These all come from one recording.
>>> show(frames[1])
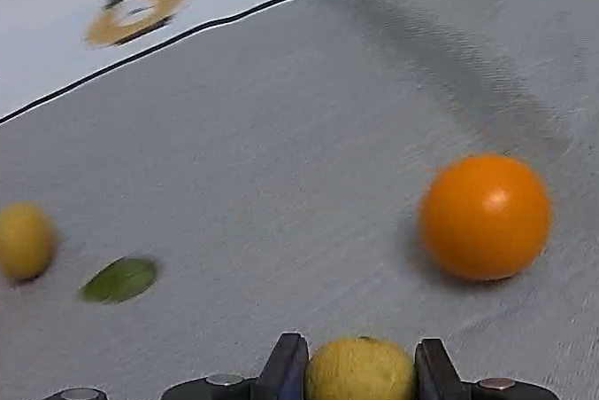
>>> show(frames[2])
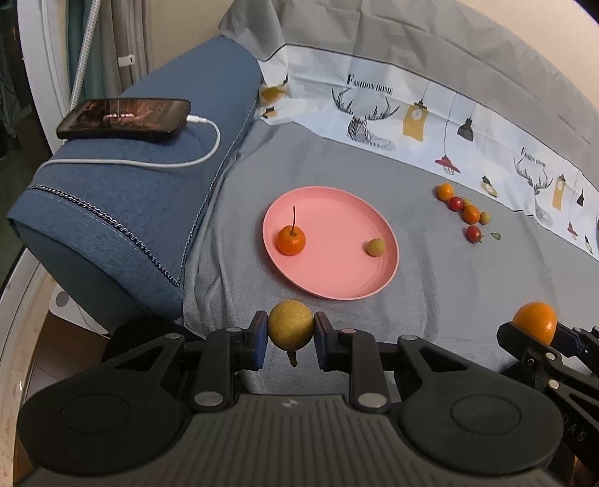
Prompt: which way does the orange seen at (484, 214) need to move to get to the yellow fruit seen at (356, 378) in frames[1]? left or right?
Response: Left.

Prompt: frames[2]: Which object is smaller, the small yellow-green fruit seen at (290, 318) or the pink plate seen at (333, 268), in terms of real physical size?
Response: The small yellow-green fruit.

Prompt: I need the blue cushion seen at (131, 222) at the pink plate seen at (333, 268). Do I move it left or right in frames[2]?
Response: Right.

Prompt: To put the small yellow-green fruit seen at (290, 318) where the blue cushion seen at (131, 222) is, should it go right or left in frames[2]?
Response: Left.

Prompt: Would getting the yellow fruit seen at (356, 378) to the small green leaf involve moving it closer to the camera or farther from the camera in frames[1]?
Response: Farther.

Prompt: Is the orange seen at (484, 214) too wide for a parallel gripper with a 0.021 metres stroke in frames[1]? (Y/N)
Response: Y.

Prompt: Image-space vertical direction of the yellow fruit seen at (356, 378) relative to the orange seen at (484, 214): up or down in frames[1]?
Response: Down.

